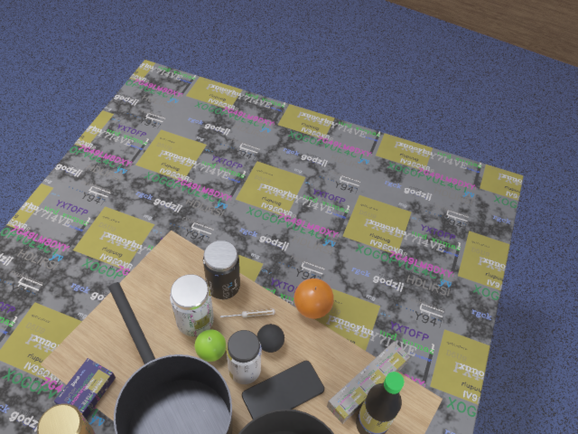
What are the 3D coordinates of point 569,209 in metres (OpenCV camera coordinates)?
(1.149, -0.031, 2.396)

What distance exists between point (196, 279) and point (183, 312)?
0.07 metres

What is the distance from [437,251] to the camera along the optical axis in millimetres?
1352

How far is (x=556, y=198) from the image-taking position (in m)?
2.43

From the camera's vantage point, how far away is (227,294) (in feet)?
4.04

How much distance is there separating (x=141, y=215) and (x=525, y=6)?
7.642 ft

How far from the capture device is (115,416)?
989 millimetres

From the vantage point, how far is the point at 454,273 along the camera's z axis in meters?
1.32

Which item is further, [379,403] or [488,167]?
[488,167]

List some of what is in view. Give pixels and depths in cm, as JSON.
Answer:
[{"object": "jar", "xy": [191, 305], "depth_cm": 109.9}]

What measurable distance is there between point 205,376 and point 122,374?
17.5 cm

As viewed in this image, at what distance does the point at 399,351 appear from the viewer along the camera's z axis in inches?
45.85

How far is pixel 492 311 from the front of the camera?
1268 mm

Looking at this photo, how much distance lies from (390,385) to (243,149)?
0.78 meters

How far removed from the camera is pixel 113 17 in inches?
117.86

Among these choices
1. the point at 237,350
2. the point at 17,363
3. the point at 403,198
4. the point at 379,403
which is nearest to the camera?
the point at 379,403

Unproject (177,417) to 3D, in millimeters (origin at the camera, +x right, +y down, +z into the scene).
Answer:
(-210, 377, 1101)
